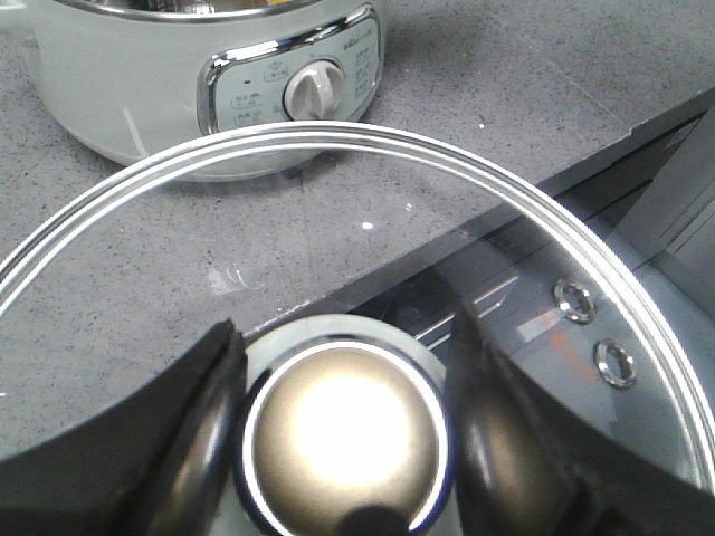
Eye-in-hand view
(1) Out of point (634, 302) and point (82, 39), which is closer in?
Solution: point (634, 302)
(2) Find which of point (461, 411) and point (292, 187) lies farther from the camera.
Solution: point (292, 187)
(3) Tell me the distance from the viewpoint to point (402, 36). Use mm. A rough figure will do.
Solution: 497
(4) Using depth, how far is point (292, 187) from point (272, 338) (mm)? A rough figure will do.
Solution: 273
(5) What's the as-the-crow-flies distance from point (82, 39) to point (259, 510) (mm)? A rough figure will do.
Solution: 268
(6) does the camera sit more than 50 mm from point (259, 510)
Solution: Yes
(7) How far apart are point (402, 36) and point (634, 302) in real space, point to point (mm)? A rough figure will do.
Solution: 386
